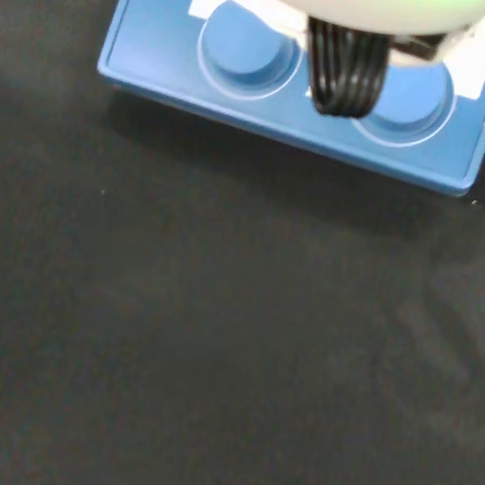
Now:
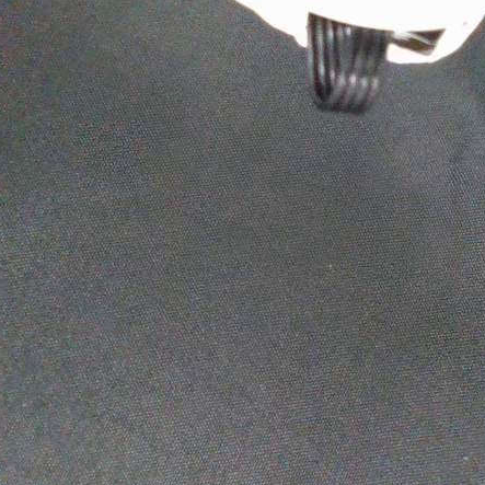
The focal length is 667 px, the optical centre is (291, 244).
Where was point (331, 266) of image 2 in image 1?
[279, 454]
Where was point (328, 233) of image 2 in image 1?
[277, 427]
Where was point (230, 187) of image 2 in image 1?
[198, 394]
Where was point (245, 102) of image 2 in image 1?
[210, 328]
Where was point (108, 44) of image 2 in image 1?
[109, 293]
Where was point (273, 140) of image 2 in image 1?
[231, 355]
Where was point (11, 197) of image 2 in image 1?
[28, 412]
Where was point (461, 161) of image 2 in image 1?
[378, 363]
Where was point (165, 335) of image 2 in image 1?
out of view
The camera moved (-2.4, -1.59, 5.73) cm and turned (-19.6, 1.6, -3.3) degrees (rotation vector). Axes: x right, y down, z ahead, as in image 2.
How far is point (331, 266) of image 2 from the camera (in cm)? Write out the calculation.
Same point in image 1: (279, 454)
Lens distortion: small
Without the rotation = (279, 454) rotated by (19.6, -1.6, 3.3) degrees = (256, 218)
Parallax in x = 256 − 331 = -75 px
Pixels from centre = 256 − 291 = -35 px
Depth = (focal length × move right − pixels from centre × move ahead) / parallax = (667 × (-2.4) − (-35) × 5.73) / (-75) = (-1600.8 − (-200.55)) / (-75) = -1400.25 / (-75) = 18.7 cm
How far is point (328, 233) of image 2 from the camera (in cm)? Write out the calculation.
Same point in image 1: (277, 427)
Lens distortion: small
Without the rotation = (277, 427) rotated by (19.6, -1.6, 3.3) degrees = (255, 193)
Parallax in x = 255 − 328 = -73 px
Pixels from centre = 255 − 291 = -36 px
Depth = (focal length × move right − pixels from centre × move ahead) / parallax = (667 × (-2.4) − (-36) × 5.73) / (-73) = (-1600.8 − (-206.28)) / (-73) = -1394.52 / (-73) = 19.1 cm
